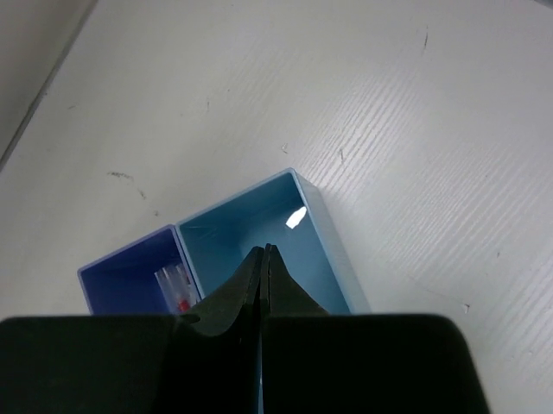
true distance the spot at pixel (143, 320) to the spot at pixel (451, 233): 220mm
Distance (the spot at pixel (382, 218), the spot at pixel (303, 154)): 71mm
the spot at pixel (236, 224) camera range: 246mm
the spot at pixel (181, 96)–the spot at pixel (328, 128) distance: 125mm
camera-to-spot at pixel (382, 218) distance: 228mm
the spot at pixel (143, 320) camera range: 34mm
the spot at pixel (451, 233) distance to camera: 216mm
